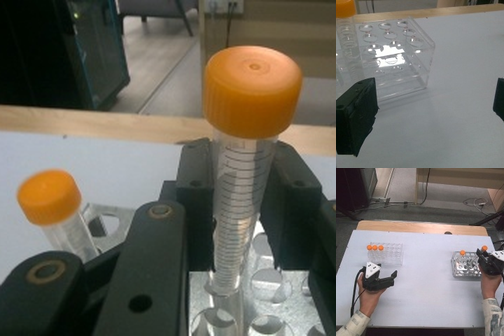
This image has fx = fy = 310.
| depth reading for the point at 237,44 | 1.3 m. |
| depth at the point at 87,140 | 0.4 m. |
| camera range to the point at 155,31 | 3.4 m. |
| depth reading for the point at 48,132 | 0.5 m. |
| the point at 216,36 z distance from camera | 1.4 m. |
